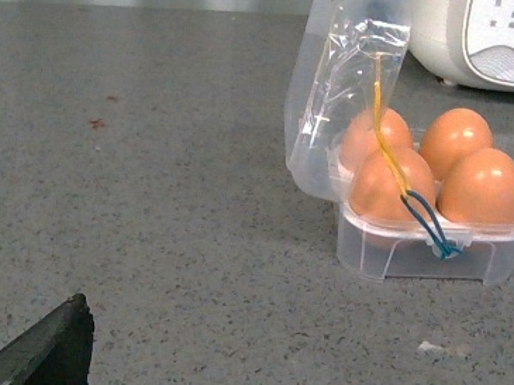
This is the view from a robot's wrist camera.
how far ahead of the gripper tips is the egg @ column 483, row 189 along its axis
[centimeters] 15.5 centimetres
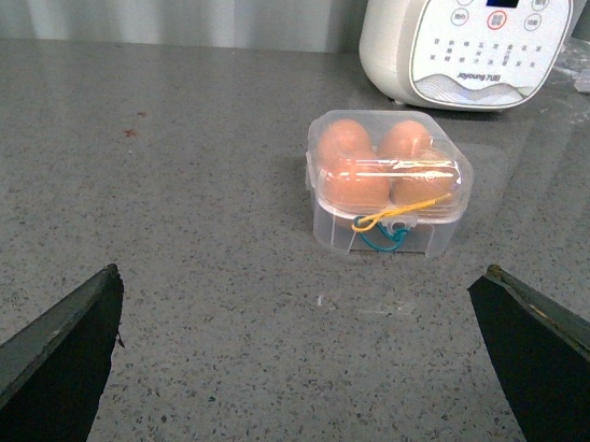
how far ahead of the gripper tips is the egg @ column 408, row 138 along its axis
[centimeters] 20.6 centimetres
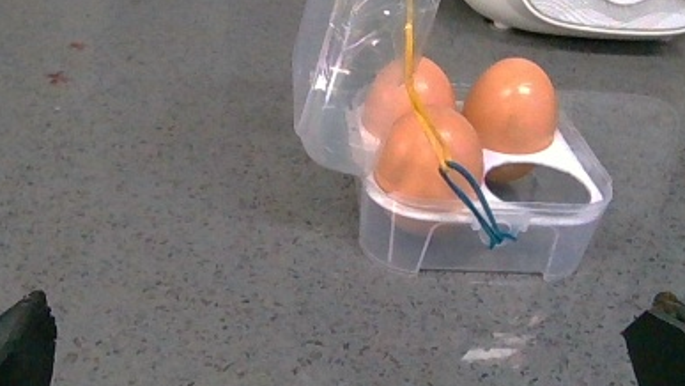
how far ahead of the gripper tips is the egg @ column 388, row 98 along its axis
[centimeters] 18.6 centimetres
